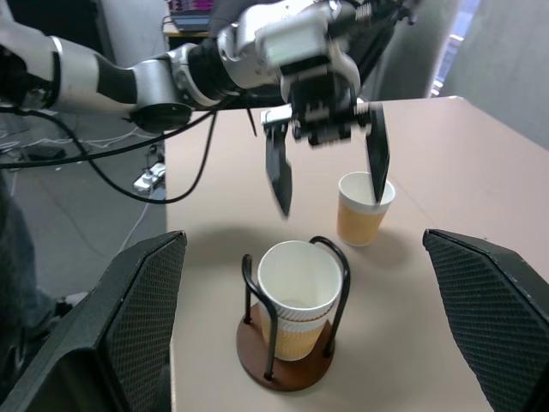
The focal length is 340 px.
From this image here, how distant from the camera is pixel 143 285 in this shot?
0.072 meters

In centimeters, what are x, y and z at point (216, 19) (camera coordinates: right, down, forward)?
(-16.3, -57.2, 103.1)

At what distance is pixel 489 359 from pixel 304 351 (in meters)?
0.266

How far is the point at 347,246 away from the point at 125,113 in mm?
320

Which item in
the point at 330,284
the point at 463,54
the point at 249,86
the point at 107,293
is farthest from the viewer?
the point at 463,54

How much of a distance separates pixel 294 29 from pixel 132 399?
206 millimetres

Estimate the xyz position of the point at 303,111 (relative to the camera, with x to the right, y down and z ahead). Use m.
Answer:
(0.027, -0.076, 0.273)

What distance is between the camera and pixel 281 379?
31.6 cm

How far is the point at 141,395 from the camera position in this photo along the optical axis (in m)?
0.068

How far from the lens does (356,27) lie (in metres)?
0.226

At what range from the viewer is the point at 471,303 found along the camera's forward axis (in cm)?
8.1

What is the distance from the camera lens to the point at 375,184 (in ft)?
0.882

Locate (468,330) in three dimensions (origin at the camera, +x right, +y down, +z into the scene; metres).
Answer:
(0.049, 0.030, 0.082)

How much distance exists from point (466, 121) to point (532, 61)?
0.279 meters

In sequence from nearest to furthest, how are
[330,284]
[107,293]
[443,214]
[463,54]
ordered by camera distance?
[107,293], [330,284], [443,214], [463,54]

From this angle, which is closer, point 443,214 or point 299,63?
point 299,63

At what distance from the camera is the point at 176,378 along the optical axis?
31.9cm

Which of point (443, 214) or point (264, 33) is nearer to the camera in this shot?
point (264, 33)

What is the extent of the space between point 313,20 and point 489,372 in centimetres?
19.8

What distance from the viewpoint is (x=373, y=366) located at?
1.094 ft

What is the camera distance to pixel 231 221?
485 mm

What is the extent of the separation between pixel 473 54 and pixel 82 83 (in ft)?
3.586

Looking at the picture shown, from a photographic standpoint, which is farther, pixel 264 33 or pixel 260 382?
pixel 260 382
